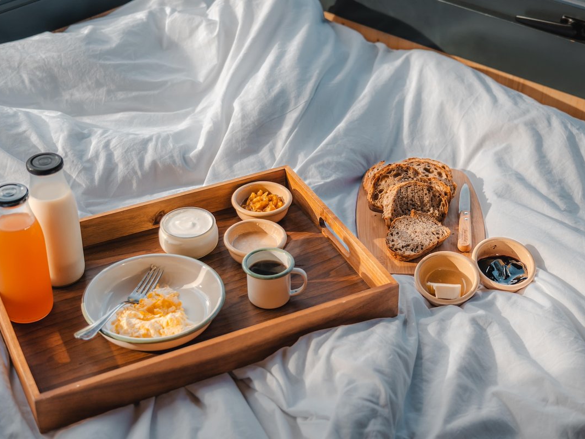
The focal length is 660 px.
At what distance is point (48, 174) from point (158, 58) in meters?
0.97

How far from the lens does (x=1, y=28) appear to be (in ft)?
6.24

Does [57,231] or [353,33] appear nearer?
[57,231]

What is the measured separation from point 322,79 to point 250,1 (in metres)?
0.34

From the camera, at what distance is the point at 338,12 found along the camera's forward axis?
7.28 feet

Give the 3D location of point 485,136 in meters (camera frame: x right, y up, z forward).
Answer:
(0.49, 0.21, 1.70)

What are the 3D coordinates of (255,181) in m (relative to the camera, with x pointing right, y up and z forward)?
(-0.08, 0.08, 1.41)

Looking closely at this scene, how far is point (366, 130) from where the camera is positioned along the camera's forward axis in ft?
5.71

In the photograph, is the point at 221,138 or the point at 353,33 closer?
the point at 221,138

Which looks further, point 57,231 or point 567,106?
point 567,106

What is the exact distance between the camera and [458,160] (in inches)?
67.7

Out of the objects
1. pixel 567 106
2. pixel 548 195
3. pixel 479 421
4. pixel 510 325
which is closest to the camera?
pixel 479 421

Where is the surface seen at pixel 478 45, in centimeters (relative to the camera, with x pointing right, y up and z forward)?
(54, 51, 192)

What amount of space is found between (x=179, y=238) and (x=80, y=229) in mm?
193

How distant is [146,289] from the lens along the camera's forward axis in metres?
1.13

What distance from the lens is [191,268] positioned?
1172 mm

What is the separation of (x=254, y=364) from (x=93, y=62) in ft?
3.55

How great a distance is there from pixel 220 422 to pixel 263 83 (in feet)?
3.41

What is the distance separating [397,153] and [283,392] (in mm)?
913

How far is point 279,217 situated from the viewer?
133 centimetres

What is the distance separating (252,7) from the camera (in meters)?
1.92

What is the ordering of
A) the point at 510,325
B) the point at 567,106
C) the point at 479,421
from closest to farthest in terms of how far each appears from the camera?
the point at 479,421, the point at 510,325, the point at 567,106

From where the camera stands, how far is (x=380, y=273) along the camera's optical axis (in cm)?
115
